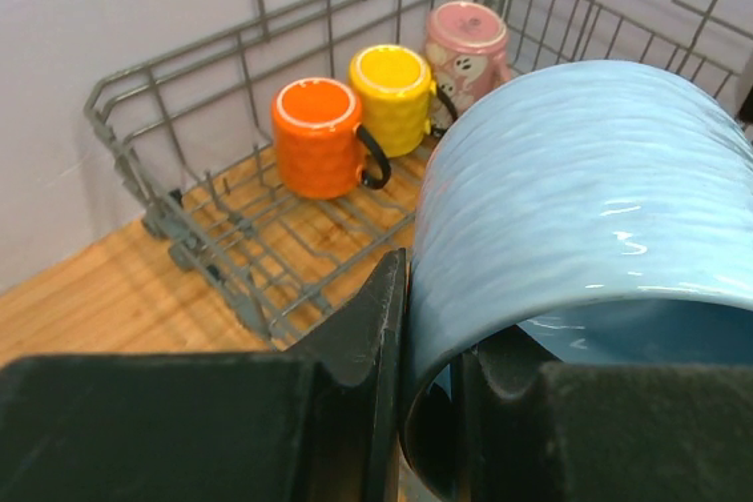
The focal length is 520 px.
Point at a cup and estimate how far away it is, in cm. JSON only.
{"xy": [323, 141], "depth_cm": 45.6}
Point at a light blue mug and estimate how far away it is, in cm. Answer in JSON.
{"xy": [602, 212], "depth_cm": 9.0}
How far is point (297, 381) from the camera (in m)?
0.039
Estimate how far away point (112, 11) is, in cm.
39.2
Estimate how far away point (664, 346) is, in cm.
14.4
